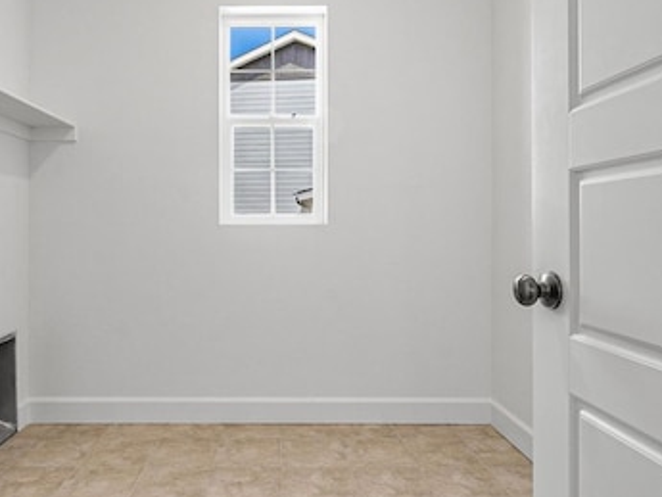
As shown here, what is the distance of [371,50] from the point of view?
3.38 m

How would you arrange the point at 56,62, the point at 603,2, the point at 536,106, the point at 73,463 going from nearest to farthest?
the point at 603,2, the point at 536,106, the point at 73,463, the point at 56,62

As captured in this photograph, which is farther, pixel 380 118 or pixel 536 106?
pixel 380 118

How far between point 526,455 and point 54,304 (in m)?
2.57

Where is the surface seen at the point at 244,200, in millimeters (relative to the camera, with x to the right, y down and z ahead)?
(-513, -282, 3477)

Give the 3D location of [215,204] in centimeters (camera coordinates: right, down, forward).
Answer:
(-66, -25, 333)

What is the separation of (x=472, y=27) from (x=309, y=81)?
955 millimetres

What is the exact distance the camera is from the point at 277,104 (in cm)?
348

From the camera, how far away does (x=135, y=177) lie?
328 cm

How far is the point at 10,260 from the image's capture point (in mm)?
3023

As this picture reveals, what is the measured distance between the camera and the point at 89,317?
3290 millimetres

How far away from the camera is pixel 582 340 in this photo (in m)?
0.93

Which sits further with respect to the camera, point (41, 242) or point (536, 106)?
point (41, 242)

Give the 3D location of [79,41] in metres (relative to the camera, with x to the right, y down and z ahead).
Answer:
(-1.41, -1.16, 3.22)

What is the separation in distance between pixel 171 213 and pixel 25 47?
48.1 inches

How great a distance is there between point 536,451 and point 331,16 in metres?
2.81

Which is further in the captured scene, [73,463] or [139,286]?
[139,286]

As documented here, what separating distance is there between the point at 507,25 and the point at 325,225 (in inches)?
55.8

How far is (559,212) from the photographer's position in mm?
983

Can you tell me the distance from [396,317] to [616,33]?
270 centimetres

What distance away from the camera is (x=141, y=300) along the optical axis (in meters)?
3.32

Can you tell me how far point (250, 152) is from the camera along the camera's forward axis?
348cm

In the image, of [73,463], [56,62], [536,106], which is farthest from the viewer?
[56,62]
